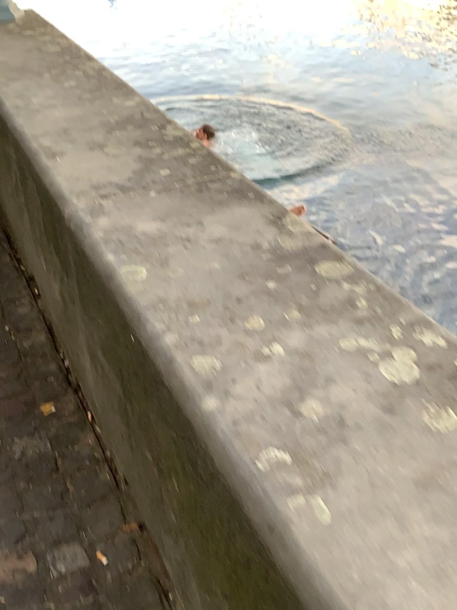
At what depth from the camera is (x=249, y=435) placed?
924 millimetres

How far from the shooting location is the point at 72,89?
224 cm

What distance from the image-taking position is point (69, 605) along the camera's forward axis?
1.51 metres

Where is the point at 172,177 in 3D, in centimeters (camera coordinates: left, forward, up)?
(13, 163, 30)

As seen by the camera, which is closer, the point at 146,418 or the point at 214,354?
the point at 214,354

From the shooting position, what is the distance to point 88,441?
6.29ft

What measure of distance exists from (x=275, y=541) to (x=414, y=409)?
0.94 feet

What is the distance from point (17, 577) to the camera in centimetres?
158

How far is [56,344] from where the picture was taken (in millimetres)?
2321

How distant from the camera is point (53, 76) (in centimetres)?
236

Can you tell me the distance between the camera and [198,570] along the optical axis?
3.85 ft

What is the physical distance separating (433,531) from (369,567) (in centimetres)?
9

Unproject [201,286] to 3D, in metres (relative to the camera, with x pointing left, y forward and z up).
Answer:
(0.05, 1.23, 0.03)

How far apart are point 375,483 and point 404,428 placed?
0.11 meters

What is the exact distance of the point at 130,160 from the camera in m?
1.72

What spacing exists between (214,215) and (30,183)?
726 millimetres

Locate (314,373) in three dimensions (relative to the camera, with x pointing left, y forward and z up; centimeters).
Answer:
(-13, 102, -10)

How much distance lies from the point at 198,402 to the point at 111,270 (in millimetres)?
406

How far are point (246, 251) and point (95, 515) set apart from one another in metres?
0.82
